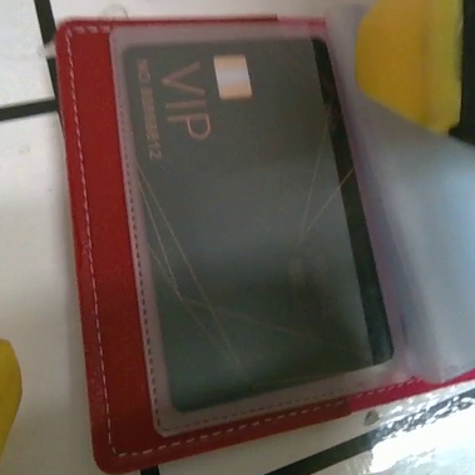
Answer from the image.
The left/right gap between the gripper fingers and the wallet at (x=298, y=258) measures 0.4 in right.
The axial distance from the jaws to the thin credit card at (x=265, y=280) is 1.0 in.
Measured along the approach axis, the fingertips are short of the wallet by 1.2 in.
